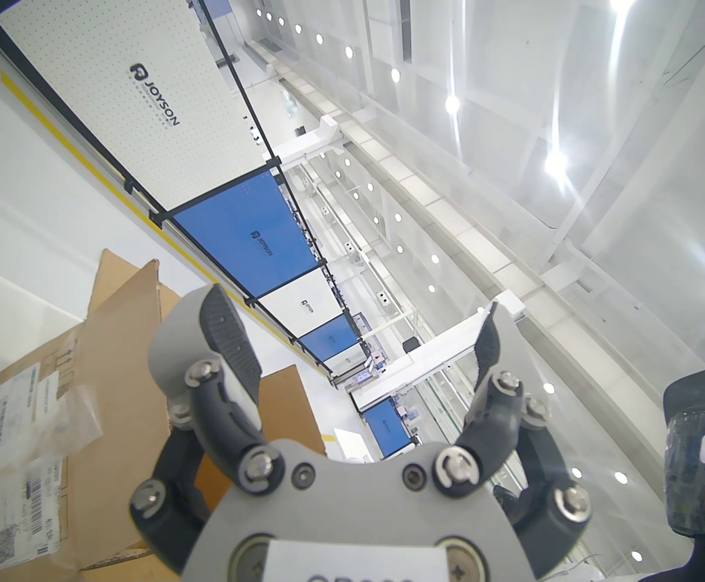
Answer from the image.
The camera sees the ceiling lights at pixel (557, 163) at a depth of 4.00 m.
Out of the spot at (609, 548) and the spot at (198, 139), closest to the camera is the spot at (198, 139).
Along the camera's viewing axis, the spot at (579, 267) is 4.58 m out.
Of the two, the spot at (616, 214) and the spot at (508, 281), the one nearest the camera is the spot at (616, 214).
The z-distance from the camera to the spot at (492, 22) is 3.57 m.
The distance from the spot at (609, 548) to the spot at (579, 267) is 6.02 m.
